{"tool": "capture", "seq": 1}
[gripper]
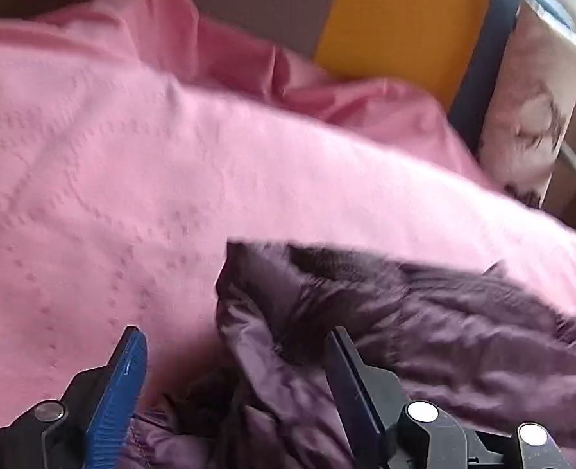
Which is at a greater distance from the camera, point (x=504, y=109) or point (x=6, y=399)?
point (x=504, y=109)
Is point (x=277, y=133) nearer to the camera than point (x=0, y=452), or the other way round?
point (x=0, y=452)
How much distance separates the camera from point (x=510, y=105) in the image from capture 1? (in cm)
85.2
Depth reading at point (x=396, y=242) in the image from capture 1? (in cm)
31.1
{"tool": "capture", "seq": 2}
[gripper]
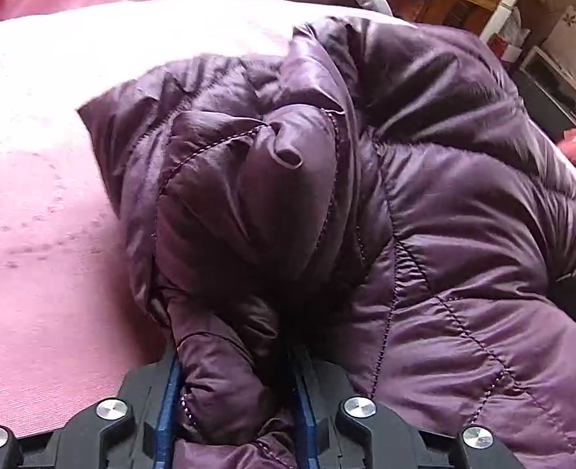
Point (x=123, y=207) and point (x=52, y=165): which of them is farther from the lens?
point (x=52, y=165)
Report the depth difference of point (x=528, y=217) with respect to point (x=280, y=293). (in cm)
2.7
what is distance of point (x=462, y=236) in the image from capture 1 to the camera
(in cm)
35.3
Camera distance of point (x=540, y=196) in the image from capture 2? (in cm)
14.4
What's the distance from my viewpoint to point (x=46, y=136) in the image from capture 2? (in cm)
18.0
